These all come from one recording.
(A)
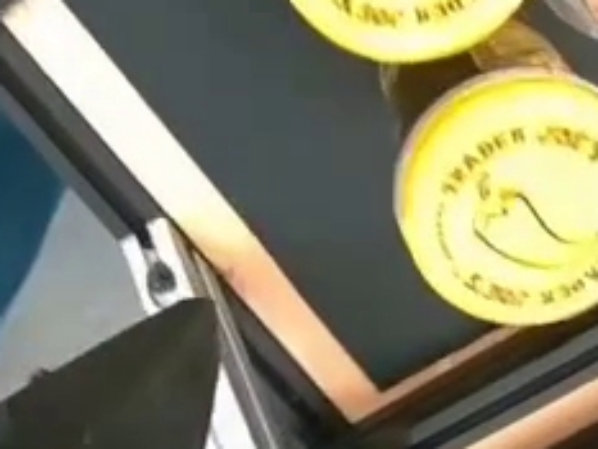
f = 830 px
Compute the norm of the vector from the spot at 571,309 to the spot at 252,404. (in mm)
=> 131
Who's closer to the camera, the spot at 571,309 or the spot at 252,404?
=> spot at 571,309
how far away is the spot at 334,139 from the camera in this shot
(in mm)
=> 265
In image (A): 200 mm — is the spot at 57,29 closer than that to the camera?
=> No
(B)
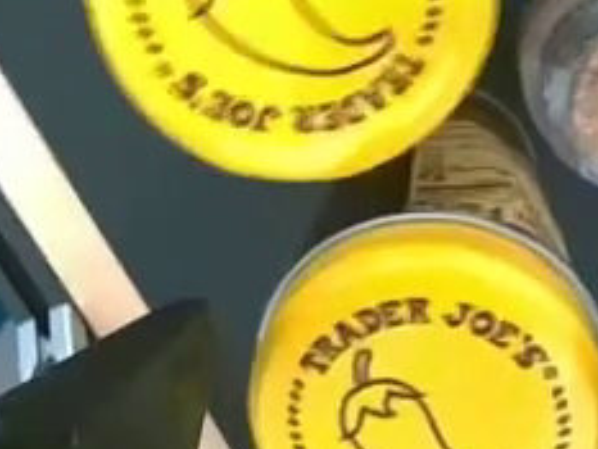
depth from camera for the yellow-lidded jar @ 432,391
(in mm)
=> 106
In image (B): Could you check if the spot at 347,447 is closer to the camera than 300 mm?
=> Yes
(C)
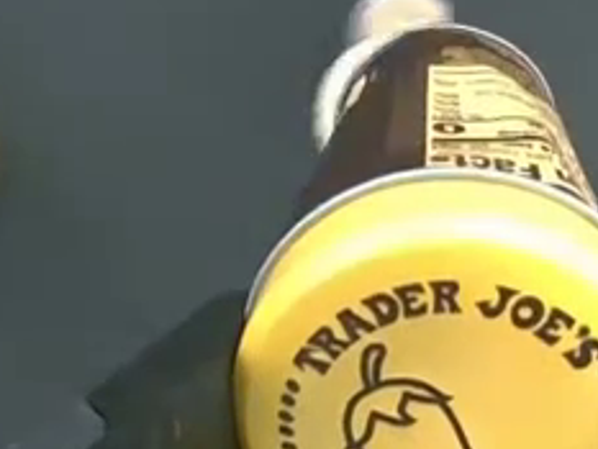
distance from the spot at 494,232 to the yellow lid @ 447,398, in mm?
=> 19
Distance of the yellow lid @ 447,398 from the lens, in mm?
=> 85
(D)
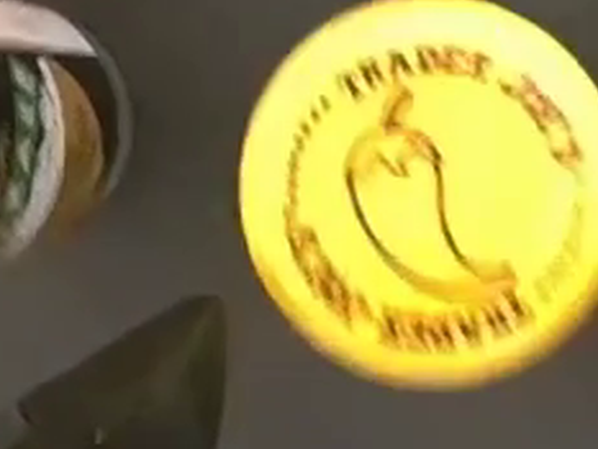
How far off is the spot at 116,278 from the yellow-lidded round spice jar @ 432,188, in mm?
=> 136
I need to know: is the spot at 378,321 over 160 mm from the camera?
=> No
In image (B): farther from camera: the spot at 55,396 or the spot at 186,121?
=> spot at 186,121
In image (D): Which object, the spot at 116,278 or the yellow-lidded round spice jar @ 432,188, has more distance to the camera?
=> spot at 116,278
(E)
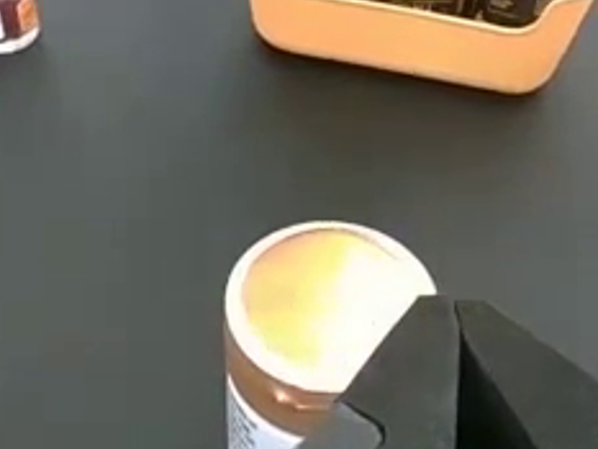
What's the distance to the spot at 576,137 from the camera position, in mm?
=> 451
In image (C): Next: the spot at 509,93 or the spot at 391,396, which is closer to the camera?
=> spot at 391,396
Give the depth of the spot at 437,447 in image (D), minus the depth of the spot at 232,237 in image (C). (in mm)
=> -146
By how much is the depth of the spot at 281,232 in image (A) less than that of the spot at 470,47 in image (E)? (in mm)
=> 162
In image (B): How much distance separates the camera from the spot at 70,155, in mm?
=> 222
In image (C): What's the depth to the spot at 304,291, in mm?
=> 84
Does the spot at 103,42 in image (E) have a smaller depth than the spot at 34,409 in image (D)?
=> No
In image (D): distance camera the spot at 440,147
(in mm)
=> 101
